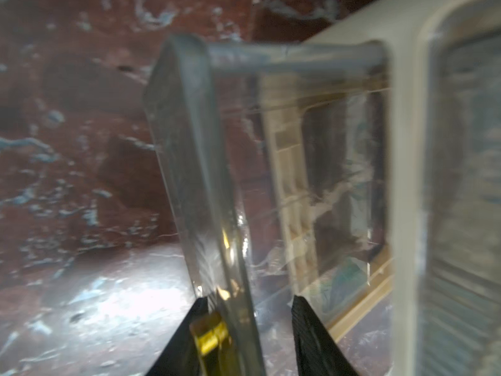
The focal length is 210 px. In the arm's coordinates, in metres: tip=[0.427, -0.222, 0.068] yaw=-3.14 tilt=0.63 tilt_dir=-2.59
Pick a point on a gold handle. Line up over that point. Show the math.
Gold handle: pixel (210, 334)
Going straight down, the gripper lands at: (211, 261)
Gap right in the image ≈ -0.024 m
Gap up in the image ≈ 0.007 m, after correcting for the viewing angle (in raw pixels, the point is below the landing spot)
Image right, in the arm's axes = (cos(yaw), sin(yaw)) = (cos(-3.14), sin(-3.14)) = (-1.000, -0.002)
Image up, in the arm's axes = (-sin(yaw), cos(yaw)) = (0.002, -1.000)
Move = gap right * image right + gap up * image up = -0.024 * (-1.000, -0.002) + 0.007 * (0.002, -1.000) = (0.024, -0.007) m
New position = tip + move = (0.427, -0.222) + (0.024, -0.007) = (0.451, -0.229) m
Length of the move = sqrt(0.024^2 + (-0.007)^2) = 0.025 m
Lined up to begin with (within 0.02 m)? 0.025 >= 0.02, so no
